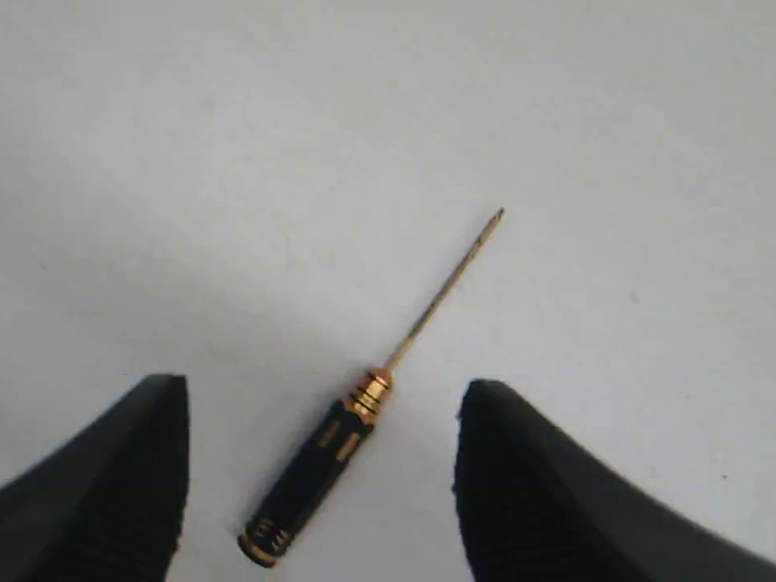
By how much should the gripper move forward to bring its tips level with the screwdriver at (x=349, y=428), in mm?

136

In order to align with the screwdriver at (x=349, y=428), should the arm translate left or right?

right

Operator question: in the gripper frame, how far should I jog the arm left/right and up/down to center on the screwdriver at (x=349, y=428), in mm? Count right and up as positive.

(13, -91)

